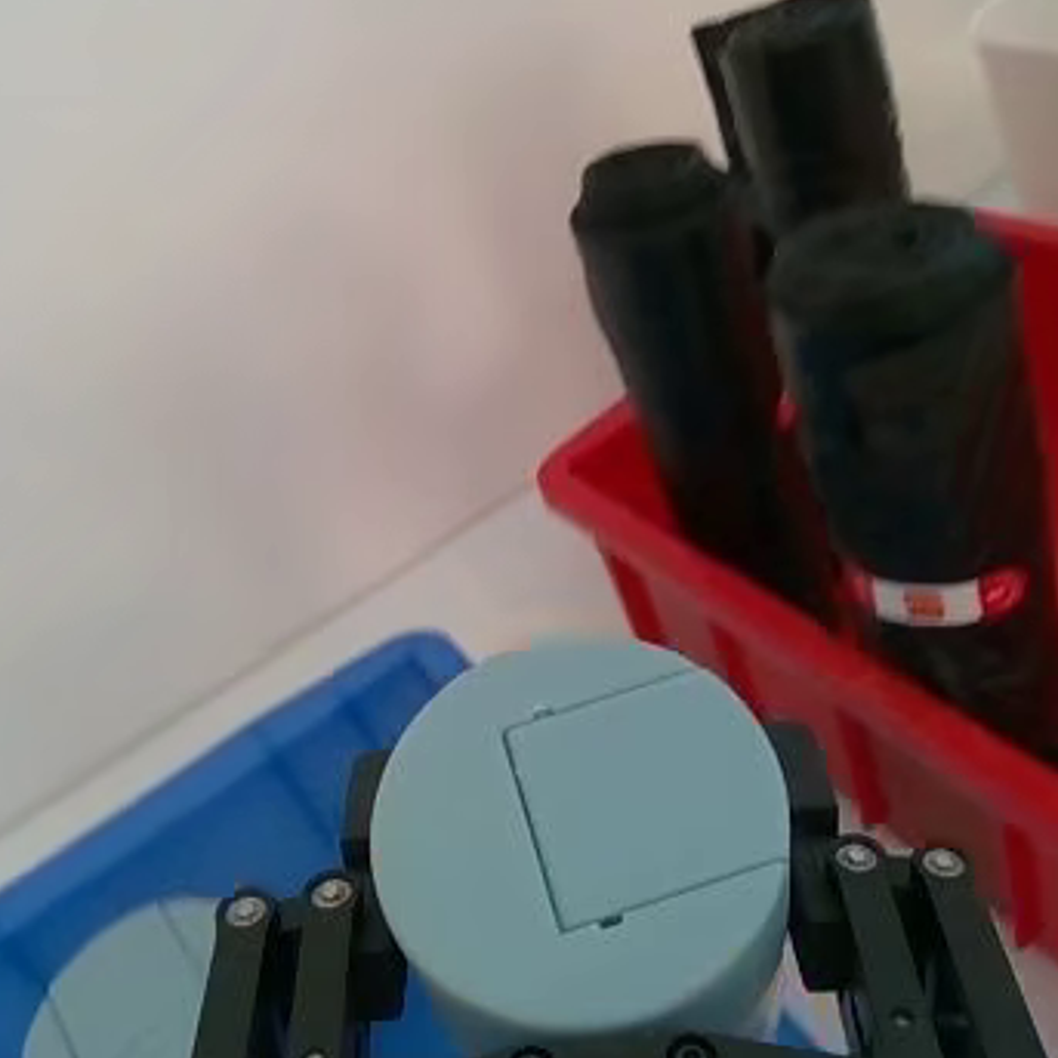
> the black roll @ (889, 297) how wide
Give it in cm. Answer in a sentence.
From the image, the width of the black roll @ (889, 297) is estimated at 4.0 centimeters.
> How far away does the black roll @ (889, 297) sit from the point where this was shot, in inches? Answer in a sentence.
The distance between the lens and the black roll @ (889, 297) is 7.9 inches.
